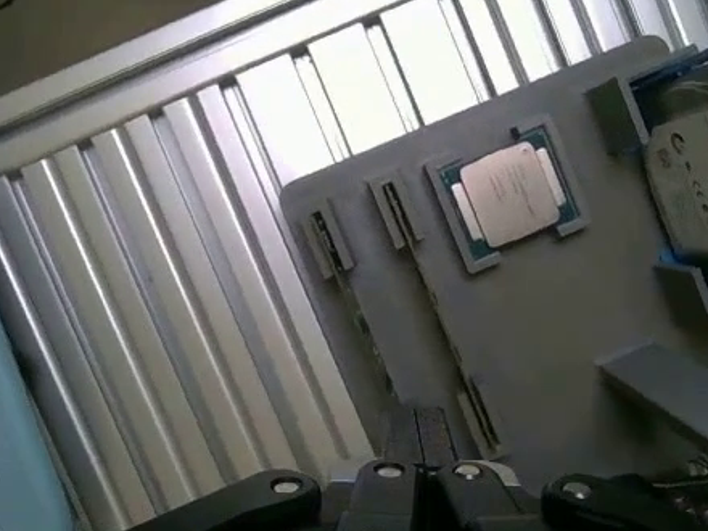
estimated depth of point <121, 92>: 326 mm
point <480, 335> distance to camera: 318 mm
point <129, 422> camera depth: 334 mm
depth to the grey holder at <555, 340>: 318 mm
the processor chip at <509, 195> z-depth: 300 mm
point <5, 216> z distance from camera: 328 mm
